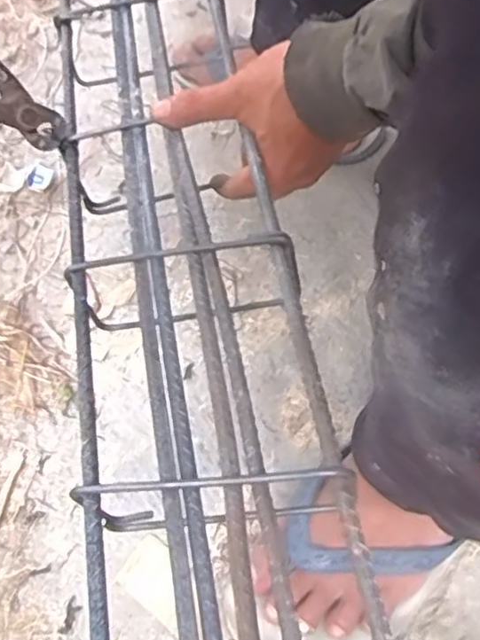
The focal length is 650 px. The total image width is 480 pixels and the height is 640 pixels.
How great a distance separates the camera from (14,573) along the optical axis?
0.499 meters

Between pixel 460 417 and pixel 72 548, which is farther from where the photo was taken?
pixel 72 548

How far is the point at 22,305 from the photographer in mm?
635

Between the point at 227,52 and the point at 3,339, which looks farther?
the point at 3,339

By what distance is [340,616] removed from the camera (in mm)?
440

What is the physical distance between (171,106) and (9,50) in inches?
20.76

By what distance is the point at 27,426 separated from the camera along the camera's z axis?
56.2 cm

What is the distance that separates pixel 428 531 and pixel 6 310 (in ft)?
1.391

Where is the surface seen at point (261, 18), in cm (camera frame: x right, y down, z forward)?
(2.1, -29.6, 63.7)

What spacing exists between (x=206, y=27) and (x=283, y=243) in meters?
0.591

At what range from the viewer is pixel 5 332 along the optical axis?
2.009ft

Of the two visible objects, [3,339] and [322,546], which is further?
[3,339]

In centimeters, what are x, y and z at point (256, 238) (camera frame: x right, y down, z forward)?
(1.0, -4.8, 38.6)

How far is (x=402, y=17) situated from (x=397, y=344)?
0.278 m

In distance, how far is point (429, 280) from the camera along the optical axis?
0.334 feet

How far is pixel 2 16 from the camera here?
89.8 cm

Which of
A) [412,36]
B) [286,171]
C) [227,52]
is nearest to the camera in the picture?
[412,36]

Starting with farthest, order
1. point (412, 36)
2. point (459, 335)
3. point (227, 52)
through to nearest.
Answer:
1. point (227, 52)
2. point (412, 36)
3. point (459, 335)

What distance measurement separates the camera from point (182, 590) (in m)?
0.284

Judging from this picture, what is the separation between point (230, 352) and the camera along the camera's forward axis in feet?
1.161

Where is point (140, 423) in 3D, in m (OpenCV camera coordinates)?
(-0.086, 0.090, 0.560)

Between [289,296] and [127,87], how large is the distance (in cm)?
23.6

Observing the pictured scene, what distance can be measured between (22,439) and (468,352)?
0.519 meters
